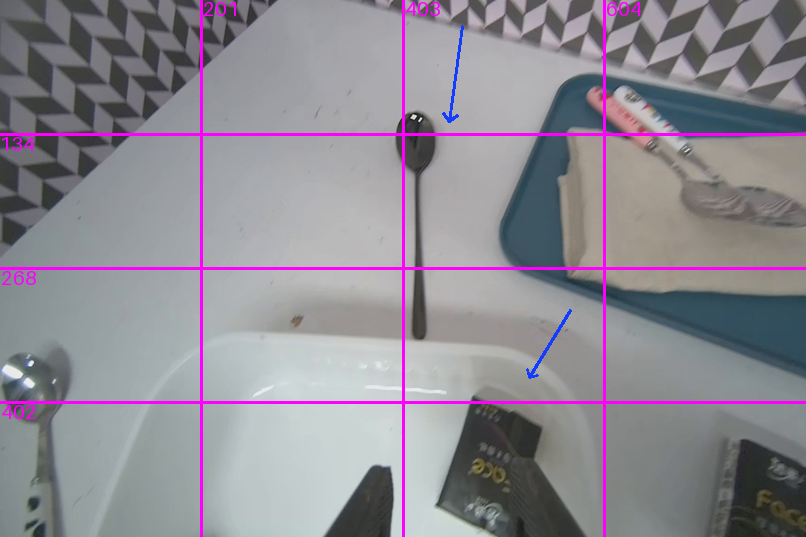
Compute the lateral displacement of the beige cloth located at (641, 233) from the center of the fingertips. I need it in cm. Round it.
right by 15
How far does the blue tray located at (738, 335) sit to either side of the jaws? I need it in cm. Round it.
right by 21
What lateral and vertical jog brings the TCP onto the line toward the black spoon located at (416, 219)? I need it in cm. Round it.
left by 1 / up by 2
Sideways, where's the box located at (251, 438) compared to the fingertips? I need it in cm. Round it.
left by 13
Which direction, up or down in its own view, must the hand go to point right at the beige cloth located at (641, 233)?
up
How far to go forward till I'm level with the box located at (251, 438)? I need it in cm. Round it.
9
